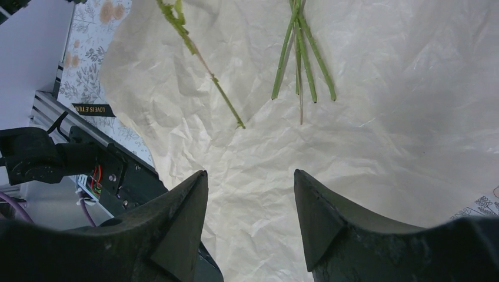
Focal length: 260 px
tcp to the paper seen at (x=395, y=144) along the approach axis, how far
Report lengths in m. Close to 0.087 m.
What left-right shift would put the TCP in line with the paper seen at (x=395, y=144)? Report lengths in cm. About 15.0 cm right.
